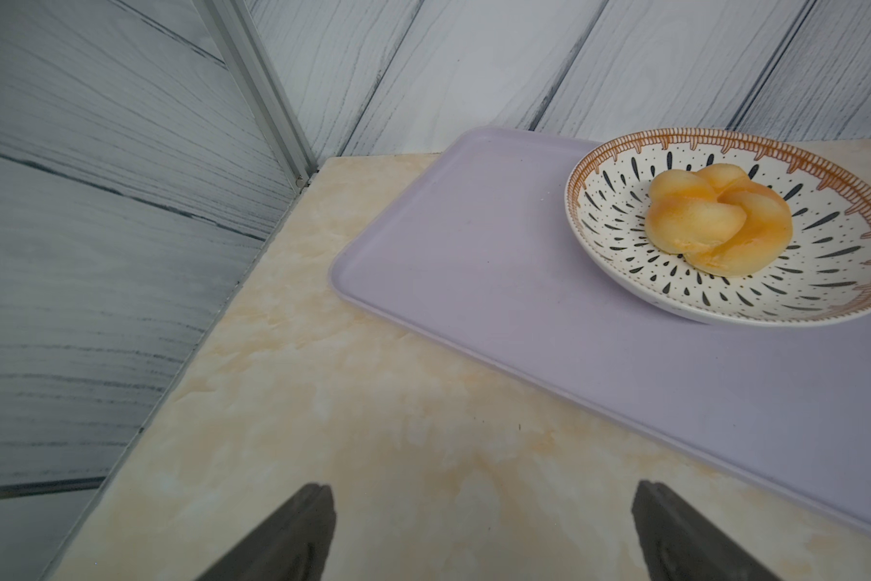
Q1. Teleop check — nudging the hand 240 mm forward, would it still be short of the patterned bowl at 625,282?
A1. No.

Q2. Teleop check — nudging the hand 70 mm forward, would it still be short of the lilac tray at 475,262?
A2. Yes.

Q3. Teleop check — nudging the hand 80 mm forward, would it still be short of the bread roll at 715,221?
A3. Yes.

